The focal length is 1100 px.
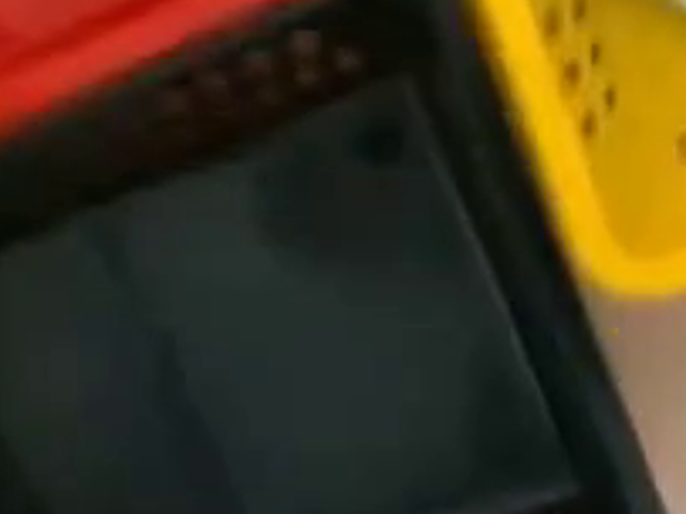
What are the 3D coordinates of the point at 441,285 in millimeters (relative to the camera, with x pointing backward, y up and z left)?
(-195, -5, -18)

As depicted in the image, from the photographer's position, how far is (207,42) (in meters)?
0.14

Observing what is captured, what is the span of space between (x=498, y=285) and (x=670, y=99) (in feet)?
0.14

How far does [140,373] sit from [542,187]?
10.0cm

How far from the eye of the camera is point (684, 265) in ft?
0.43

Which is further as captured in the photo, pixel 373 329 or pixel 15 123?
pixel 373 329

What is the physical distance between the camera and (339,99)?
0.628ft

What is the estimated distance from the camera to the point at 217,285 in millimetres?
203

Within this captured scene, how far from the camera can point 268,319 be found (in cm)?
20.3

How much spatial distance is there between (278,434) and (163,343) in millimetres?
27

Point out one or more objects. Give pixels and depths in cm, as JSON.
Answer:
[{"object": "black tray", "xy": [190, 431], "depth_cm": 21.0}]

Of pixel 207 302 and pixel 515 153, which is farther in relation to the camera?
pixel 207 302

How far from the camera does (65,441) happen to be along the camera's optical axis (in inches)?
8.48

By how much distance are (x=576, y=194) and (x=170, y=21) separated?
0.05 metres

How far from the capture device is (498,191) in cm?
14.1

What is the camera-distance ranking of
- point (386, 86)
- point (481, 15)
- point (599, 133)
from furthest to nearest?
point (386, 86) > point (599, 133) > point (481, 15)

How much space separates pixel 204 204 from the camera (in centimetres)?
20.0

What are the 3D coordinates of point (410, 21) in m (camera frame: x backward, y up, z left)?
(-0.143, 0.029, -0.009)
